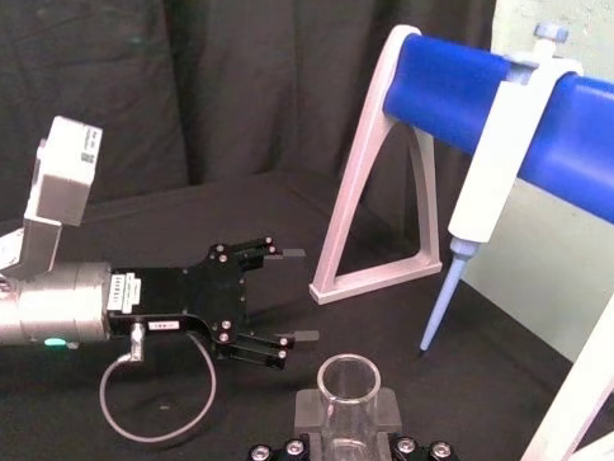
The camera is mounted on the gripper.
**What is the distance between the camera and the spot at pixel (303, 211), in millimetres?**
About 734mm.

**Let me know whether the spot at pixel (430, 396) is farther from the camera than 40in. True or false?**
False.

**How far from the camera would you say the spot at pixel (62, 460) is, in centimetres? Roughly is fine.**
About 37cm.

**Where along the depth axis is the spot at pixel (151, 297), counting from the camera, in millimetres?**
About 354mm.

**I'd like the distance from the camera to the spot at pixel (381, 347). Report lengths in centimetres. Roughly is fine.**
About 49cm.

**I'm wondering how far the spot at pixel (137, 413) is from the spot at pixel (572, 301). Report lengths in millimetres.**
About 694mm.

